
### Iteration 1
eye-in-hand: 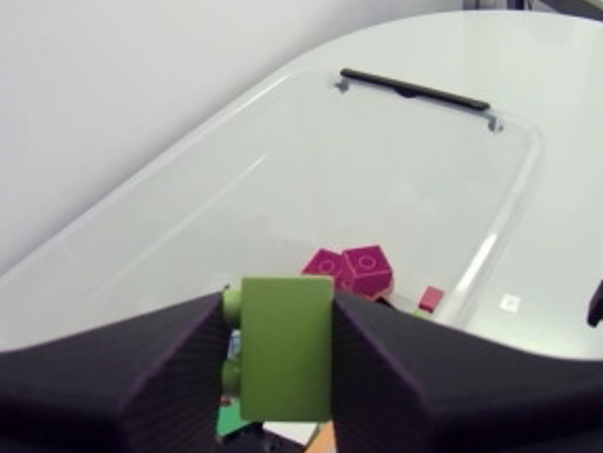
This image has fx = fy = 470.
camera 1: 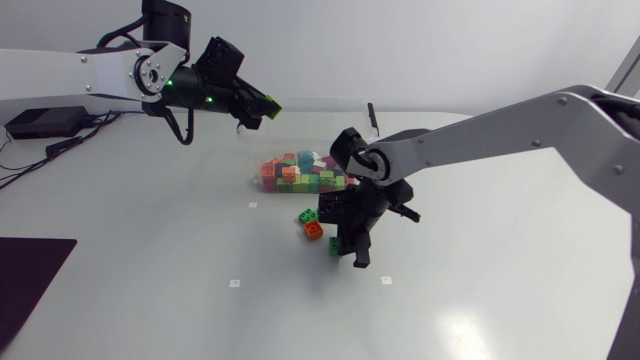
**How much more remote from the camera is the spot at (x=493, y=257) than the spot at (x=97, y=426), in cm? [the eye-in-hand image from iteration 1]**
My estimate is 15.2 cm.


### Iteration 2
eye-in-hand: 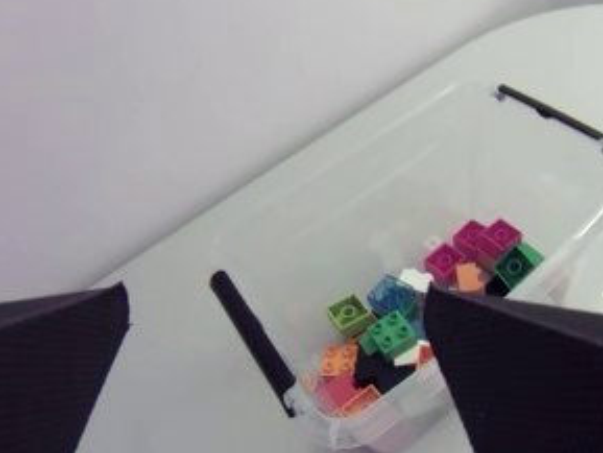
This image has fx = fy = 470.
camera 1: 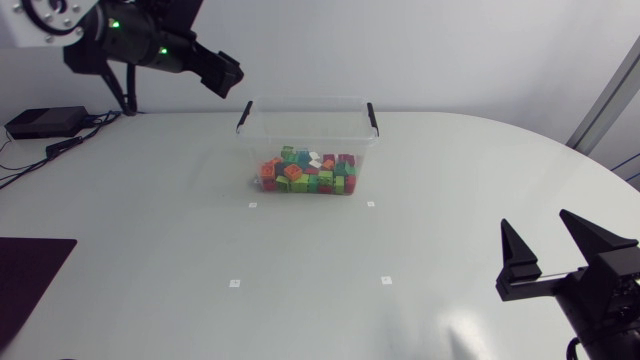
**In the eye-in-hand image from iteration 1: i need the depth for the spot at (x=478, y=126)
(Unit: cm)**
The spot at (x=478, y=126) sits about 26.5 cm away.

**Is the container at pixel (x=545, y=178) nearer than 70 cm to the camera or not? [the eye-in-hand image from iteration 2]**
yes

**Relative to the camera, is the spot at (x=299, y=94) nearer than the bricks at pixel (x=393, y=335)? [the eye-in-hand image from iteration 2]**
no

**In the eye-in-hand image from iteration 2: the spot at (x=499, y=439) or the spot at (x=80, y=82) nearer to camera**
That would be the spot at (x=499, y=439).

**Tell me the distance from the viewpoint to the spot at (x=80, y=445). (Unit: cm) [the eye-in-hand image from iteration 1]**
The camera is 3.9 cm from the spot at (x=80, y=445).

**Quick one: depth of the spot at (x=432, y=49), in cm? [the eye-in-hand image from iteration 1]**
Roughly 72.3 cm.

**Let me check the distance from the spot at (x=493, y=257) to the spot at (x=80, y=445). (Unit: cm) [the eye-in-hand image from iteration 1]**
I'd say 18.3 cm.

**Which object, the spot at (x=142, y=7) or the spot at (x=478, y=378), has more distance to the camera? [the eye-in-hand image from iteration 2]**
The spot at (x=142, y=7) is deeper.

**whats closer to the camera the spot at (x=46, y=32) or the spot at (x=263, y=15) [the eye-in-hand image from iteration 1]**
The spot at (x=46, y=32) is closer to the camera.

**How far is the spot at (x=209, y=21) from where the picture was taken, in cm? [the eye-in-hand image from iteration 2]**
It's roughly 52.9 cm from the lens.

